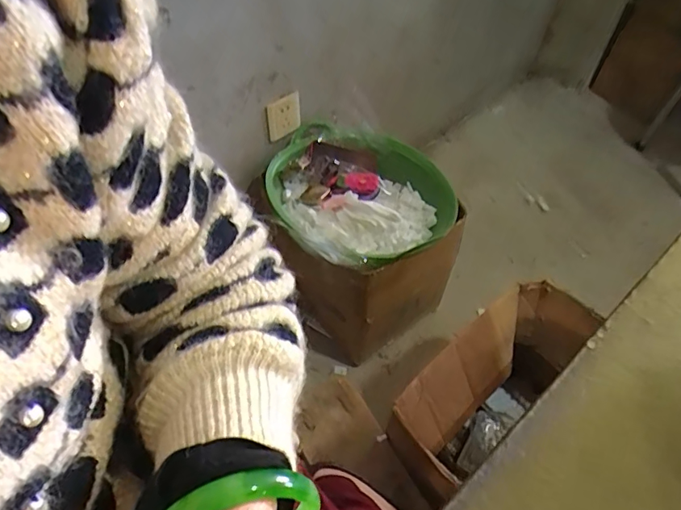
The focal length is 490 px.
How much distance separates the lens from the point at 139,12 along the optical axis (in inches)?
7.03

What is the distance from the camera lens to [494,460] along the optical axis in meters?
0.291

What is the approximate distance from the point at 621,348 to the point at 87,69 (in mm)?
365

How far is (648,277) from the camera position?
1.276 feet

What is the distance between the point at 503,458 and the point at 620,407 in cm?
9.2

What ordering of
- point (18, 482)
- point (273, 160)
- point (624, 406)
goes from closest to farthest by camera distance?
point (18, 482), point (624, 406), point (273, 160)

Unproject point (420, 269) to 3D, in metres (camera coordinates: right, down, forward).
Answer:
(0.166, 0.031, 1.003)

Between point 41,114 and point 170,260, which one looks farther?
point 170,260

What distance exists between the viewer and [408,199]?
106.3cm

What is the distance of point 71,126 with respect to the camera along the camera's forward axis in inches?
6.60

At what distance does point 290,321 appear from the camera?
0.954 ft

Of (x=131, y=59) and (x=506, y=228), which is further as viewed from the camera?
(x=506, y=228)

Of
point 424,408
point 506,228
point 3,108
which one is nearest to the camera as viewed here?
point 3,108

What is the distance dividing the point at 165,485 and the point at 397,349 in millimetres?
1003

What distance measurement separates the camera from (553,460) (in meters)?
0.293

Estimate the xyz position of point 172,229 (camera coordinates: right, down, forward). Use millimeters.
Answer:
(-83, -13, 240)

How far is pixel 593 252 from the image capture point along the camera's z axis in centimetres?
131.2

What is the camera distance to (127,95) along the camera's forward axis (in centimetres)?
18.2

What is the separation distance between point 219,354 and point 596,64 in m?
1.802

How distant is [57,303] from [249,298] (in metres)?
0.107

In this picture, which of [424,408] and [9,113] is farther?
[424,408]

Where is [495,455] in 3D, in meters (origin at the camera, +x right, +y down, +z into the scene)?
(0.094, 0.121, 0.294)

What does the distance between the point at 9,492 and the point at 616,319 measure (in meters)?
0.377
